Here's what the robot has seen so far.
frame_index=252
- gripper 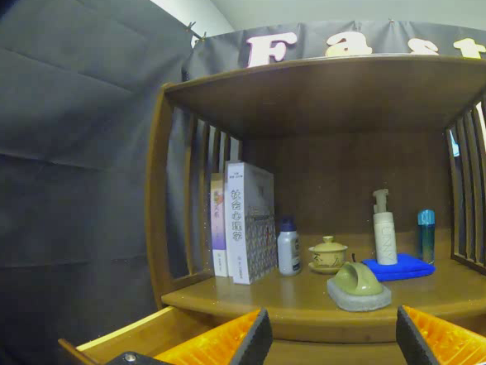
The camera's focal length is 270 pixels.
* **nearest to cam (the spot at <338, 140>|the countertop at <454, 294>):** countertop at <454, 294>
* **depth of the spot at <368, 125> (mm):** 549
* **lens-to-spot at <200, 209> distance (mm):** 527
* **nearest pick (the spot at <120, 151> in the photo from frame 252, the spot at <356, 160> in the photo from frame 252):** spot at <356, 160> in the photo from frame 252
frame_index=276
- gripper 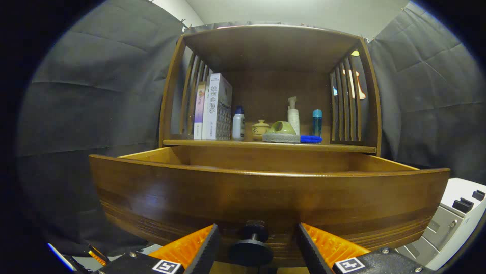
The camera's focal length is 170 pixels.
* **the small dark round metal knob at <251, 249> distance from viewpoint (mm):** 101
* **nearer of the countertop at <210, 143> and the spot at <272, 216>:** spot at <272, 216>
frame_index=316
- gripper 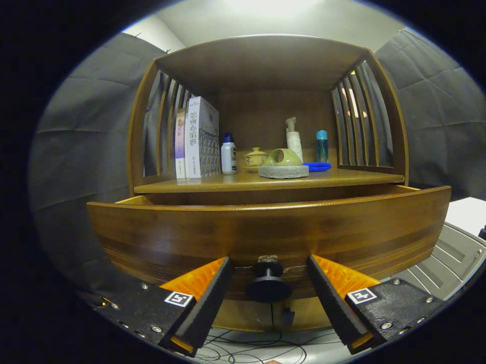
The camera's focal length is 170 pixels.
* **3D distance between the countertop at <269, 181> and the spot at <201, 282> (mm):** 186
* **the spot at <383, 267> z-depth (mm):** 118
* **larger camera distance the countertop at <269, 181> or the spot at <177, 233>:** countertop at <269, 181>
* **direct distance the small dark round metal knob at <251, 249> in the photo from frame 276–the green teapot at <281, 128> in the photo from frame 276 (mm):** 342
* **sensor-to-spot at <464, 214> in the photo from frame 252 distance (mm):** 407
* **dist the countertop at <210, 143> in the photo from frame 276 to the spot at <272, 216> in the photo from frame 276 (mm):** 266
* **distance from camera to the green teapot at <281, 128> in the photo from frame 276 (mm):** 407
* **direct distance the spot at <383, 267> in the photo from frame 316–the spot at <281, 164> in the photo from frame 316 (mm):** 243
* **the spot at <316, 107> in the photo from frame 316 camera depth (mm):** 526
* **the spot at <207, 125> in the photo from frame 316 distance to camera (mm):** 440
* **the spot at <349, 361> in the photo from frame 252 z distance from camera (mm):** 292
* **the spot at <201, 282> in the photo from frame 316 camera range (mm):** 98
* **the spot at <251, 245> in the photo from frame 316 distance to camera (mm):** 137
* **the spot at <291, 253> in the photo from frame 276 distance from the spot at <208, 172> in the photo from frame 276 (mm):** 132
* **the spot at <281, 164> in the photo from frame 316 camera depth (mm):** 276
